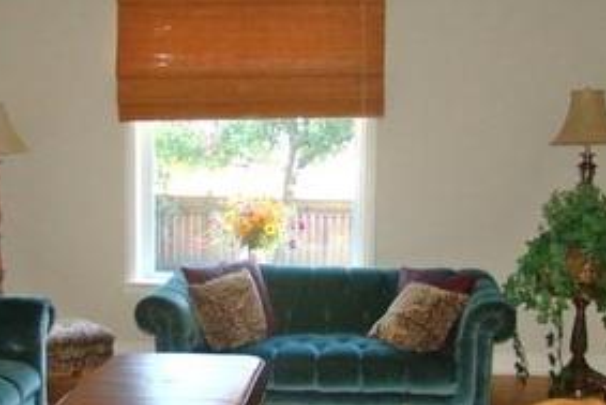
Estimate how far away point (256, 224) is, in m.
5.340
